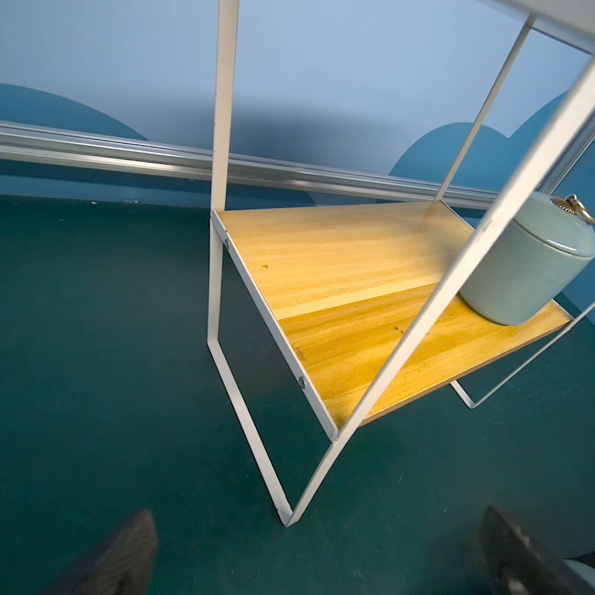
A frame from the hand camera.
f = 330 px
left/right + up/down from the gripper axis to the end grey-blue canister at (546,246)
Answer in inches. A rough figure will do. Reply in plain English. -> The in-plane displacement from the gripper axis to the end grey-blue canister at (546,246) amounts to 6in right and 1in up.
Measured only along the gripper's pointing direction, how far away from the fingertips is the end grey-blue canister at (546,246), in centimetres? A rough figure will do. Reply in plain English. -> The fingertips would draw even with the end grey-blue canister at (546,246) after a forward move of 16cm.
